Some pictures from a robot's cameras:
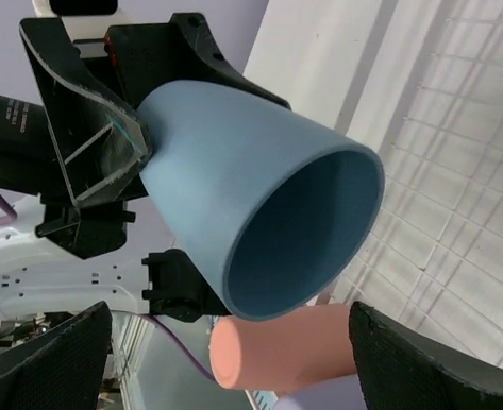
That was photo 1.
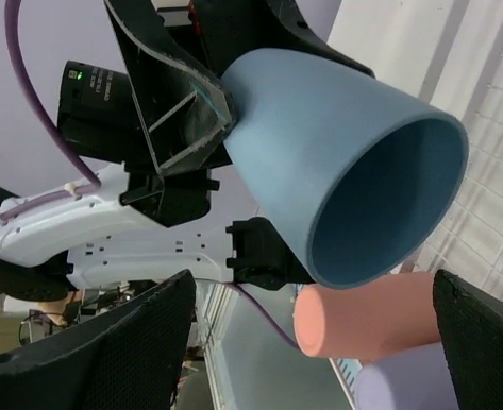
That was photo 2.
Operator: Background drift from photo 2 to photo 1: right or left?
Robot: left
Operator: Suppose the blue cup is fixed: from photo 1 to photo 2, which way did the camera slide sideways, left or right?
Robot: left
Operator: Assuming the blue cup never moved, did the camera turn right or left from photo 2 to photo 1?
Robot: right
